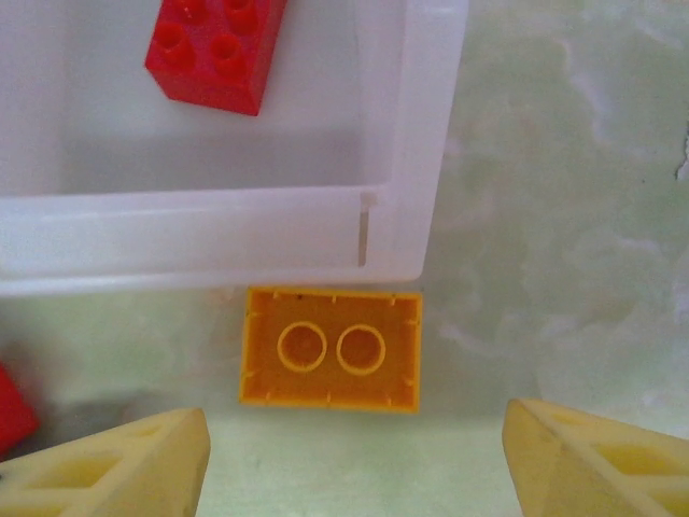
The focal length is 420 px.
the spot at pixel (308,109) distance to camera (cm): 14.3
distant one of the spot at pixel (437,37), the spot at pixel (241,18): spot at pixel (241,18)
sensor-to-spot at pixel (526,51) distance (cm): 15.0
the spot at pixel (251,159) ↔ the spot at pixel (602,208) distance (cm): 12.1
the spot at pixel (433,253) observed depth (cm): 14.0
range to the spot at pixel (602,208) (cm): 14.3
distance camera to the spot at pixel (251,159) (cm): 14.0
3D distance between the spot at pixel (437,37) and the spot at pixel (241,18) (cm): 7.7
